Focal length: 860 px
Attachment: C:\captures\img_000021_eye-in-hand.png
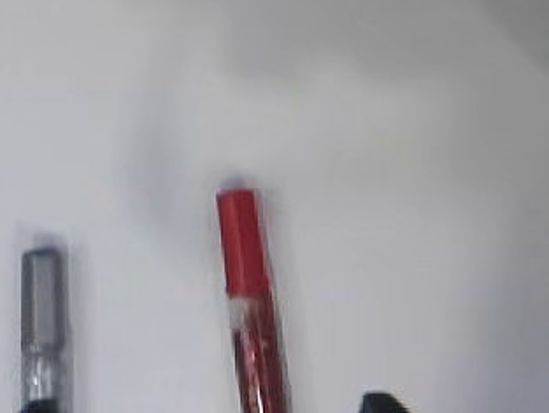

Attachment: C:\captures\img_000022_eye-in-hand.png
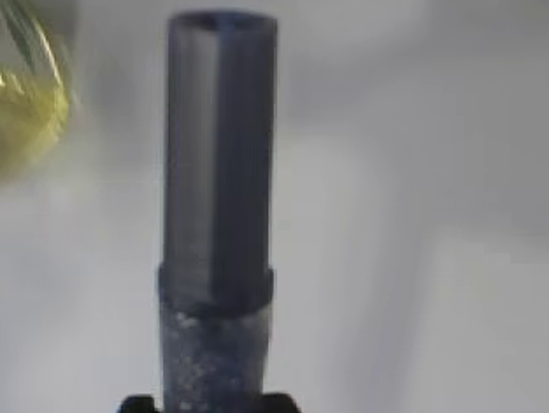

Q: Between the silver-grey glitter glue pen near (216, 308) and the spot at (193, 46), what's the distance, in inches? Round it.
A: ~1 inch
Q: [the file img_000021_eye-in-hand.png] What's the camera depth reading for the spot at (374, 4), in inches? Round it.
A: ~10 inches
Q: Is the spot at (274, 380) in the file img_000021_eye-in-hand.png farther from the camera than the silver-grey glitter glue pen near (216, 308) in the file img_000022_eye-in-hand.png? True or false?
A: true
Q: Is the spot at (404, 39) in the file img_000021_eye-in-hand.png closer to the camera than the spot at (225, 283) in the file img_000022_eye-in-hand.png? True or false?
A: false
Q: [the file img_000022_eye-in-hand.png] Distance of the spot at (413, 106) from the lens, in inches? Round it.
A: ~10 inches
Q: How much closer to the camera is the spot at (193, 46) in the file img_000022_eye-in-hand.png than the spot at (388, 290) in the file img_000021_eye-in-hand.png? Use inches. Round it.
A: 7 inches
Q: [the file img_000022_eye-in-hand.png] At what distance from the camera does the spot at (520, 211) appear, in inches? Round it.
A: ~10 inches
